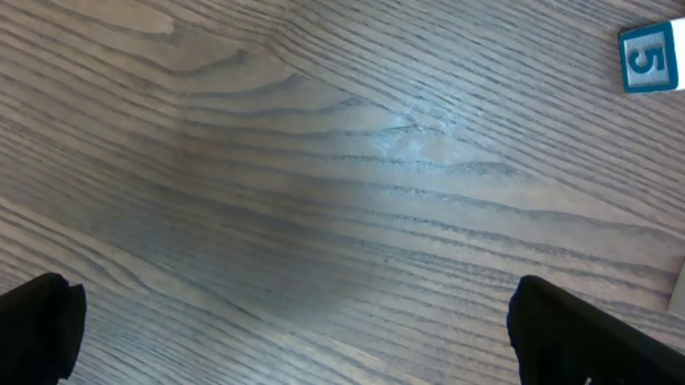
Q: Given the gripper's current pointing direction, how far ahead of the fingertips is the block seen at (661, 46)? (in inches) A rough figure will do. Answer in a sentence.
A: Projected onto the approach axis, the distance from the fingertips to the block seen at (661, 46) comes to 4 inches.
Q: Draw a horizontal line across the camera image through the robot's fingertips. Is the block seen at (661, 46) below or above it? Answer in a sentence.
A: In the camera image, the block seen at (661, 46) is above the robot's fingertips.
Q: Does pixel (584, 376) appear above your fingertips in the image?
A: No.
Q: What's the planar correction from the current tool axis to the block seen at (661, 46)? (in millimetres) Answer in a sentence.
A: To line the gripper up with the block seen at (661, 46) in its own frame, it should move 164 millimetres to the right and 32 millimetres up.
